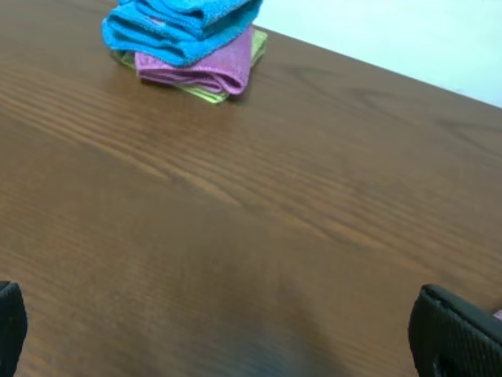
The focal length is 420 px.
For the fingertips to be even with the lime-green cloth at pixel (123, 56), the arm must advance 36.0 cm.
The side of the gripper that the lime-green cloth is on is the left.
